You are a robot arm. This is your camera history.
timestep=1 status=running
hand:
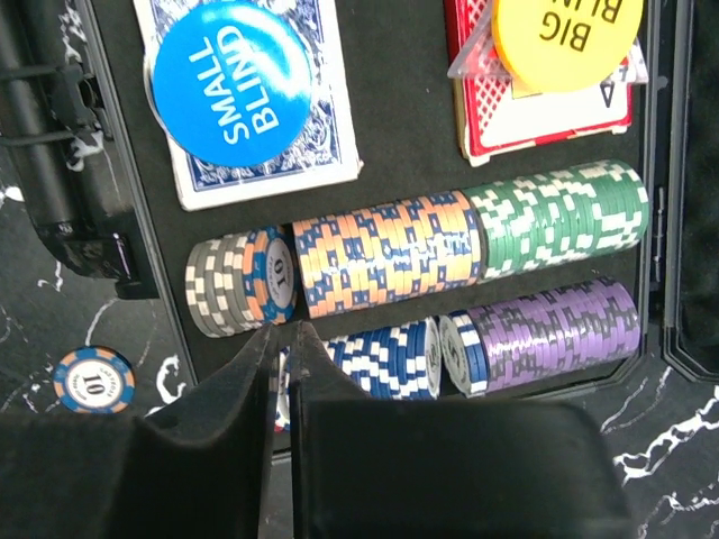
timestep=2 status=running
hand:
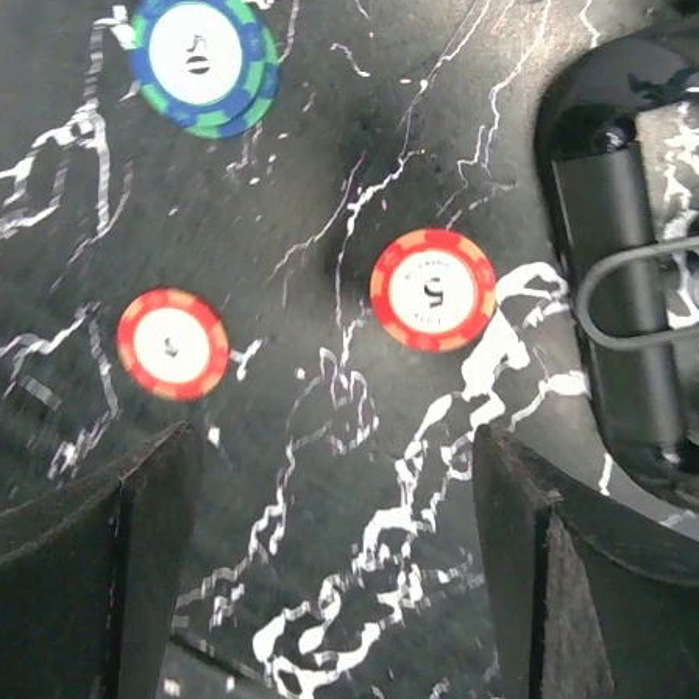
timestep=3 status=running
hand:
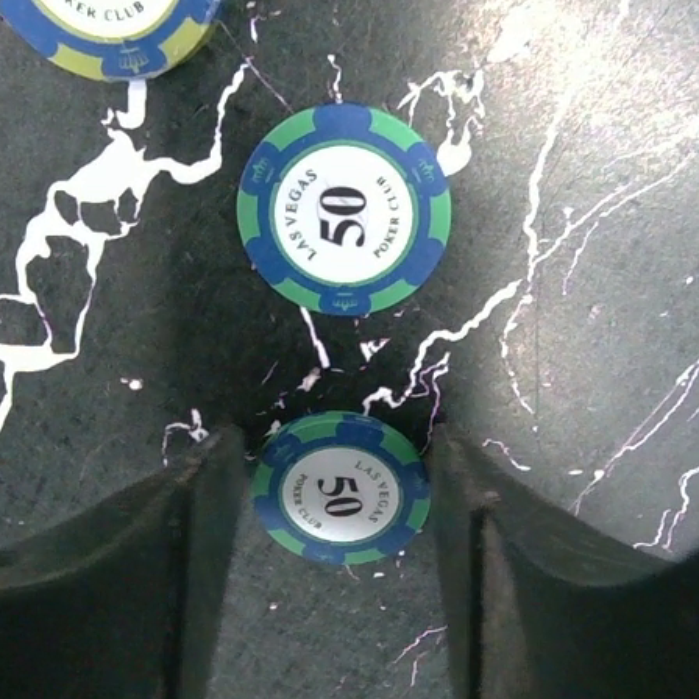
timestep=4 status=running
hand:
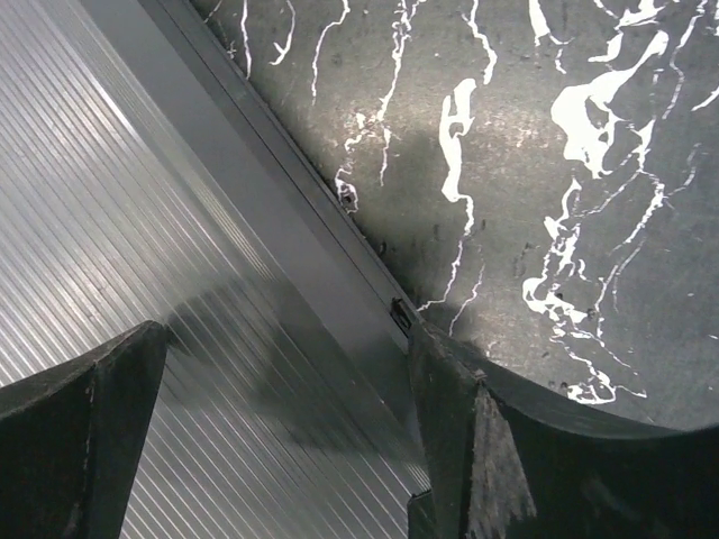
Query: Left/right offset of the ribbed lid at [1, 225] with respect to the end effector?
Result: left 0.091 metres
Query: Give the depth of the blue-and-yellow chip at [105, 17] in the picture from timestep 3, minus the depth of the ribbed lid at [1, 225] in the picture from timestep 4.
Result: -0.046 metres
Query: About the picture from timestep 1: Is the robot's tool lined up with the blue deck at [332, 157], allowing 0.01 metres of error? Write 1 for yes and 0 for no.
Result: 0
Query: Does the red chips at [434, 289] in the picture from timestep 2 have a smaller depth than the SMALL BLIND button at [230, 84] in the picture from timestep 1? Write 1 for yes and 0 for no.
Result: 0
